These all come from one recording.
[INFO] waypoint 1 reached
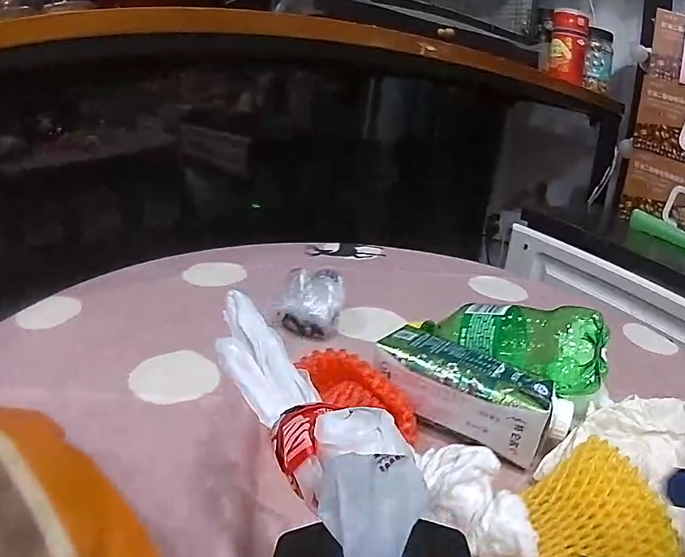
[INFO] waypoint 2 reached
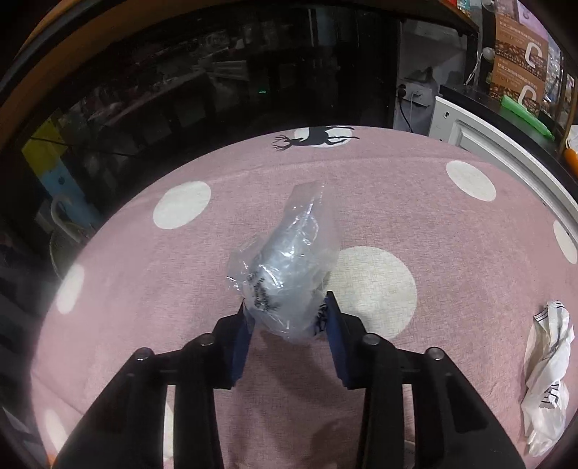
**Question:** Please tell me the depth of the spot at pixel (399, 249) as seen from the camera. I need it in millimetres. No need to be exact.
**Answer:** The camera is 151 millimeters from the spot at pixel (399, 249).

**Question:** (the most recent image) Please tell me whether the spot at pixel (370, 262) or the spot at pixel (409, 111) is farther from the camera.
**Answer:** The spot at pixel (409, 111), I'd say.

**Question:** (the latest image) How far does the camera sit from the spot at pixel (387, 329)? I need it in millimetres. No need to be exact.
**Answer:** Estimated at 120 millimeters.

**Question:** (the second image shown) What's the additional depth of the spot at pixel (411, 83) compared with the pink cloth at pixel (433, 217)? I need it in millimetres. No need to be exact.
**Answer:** The gap is 505 millimeters.

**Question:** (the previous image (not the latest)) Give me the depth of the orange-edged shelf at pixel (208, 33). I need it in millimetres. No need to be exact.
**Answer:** That's 460 millimeters.

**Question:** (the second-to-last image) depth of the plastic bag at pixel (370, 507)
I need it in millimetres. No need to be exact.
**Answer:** It's about 100 millimeters away.

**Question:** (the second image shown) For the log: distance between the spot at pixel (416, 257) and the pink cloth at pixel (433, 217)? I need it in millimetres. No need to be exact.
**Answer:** Just about 49 millimeters.

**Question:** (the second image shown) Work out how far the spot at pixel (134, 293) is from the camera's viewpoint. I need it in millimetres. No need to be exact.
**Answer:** Looks like 155 millimeters.

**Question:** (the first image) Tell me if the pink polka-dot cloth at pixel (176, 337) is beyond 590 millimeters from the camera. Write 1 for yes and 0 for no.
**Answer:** 0

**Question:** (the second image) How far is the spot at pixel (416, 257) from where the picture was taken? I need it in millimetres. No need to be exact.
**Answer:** The depth is 145 millimeters.

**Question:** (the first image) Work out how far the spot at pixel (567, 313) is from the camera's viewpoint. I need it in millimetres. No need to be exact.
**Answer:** The depth is 308 millimeters.

